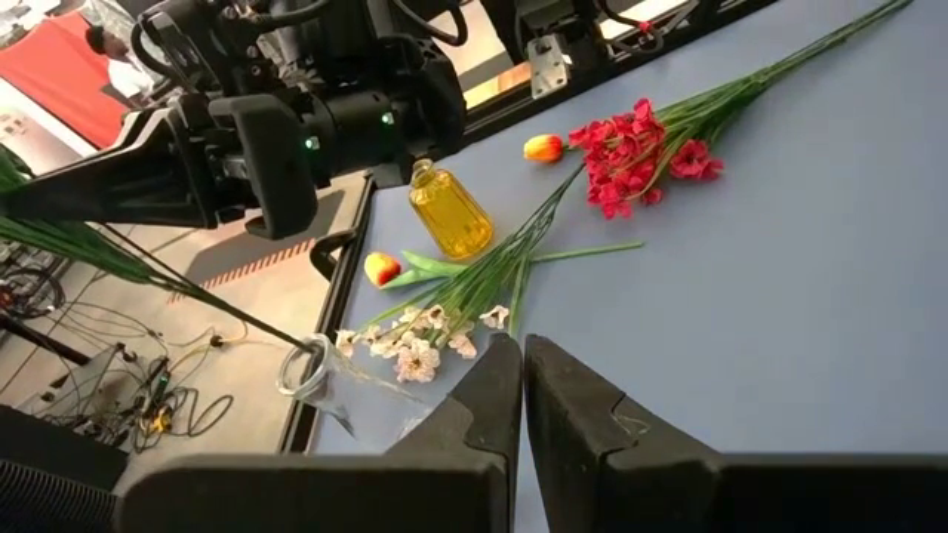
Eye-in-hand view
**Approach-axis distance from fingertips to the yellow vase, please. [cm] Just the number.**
39.6

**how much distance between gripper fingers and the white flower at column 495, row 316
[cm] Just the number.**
33.9

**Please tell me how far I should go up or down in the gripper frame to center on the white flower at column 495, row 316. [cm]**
down 13.7

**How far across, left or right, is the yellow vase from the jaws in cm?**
left 3.9

